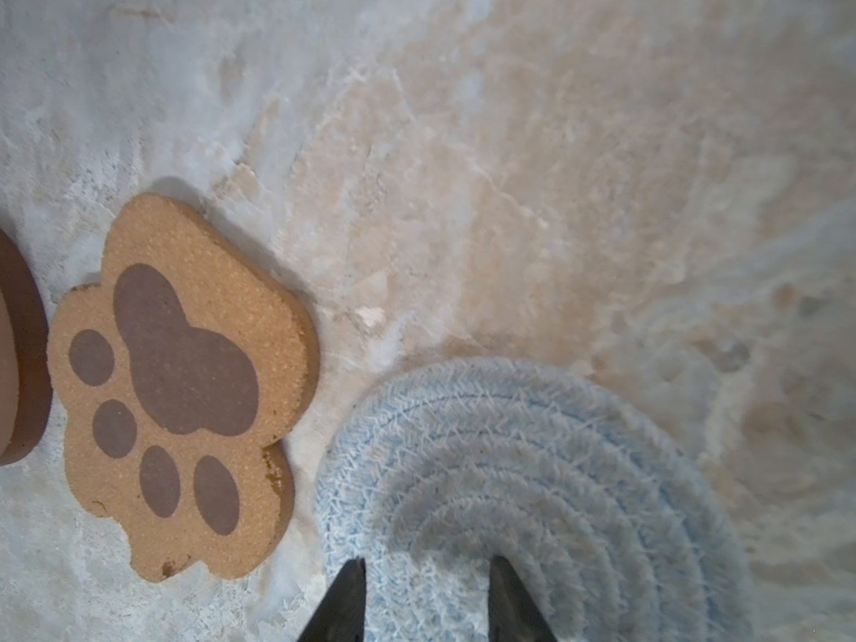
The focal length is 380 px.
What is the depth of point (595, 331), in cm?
9.2
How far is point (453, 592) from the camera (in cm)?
10.8
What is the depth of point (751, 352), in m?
0.082
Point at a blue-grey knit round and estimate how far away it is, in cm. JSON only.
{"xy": [488, 457], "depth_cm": 10.1}
